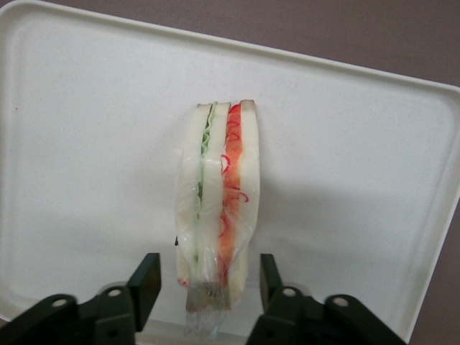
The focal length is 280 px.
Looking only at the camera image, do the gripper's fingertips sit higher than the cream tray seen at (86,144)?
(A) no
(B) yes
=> (A)
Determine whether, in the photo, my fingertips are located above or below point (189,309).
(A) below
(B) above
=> (B)
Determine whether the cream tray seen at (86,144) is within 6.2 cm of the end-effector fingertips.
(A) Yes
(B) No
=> (B)
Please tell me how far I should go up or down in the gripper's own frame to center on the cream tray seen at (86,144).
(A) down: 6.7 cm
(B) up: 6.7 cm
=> (B)
